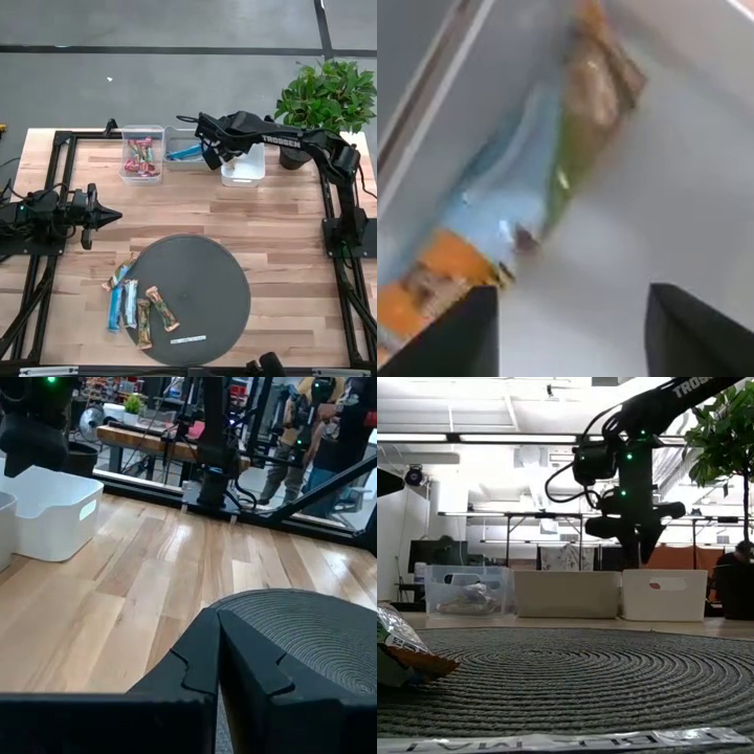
depth of the brown-orange-green bar located at (510, 197): 18.0 centimetres
the brown-orange-green bar located at (510, 197) to the spot at (702, 51) dist: 7.7 centimetres
the spot at (524, 76) range from camera: 20.0 centimetres
closer to viewer the spot at (731, 261) vs the spot at (464, 161): The spot at (464, 161)
depth at the spot at (560, 87): 19.5 centimetres
deeper of the spot at (562, 45) and the spot at (383, 199): The spot at (562, 45)
measured depth of the spot at (702, 51): 20.5 centimetres
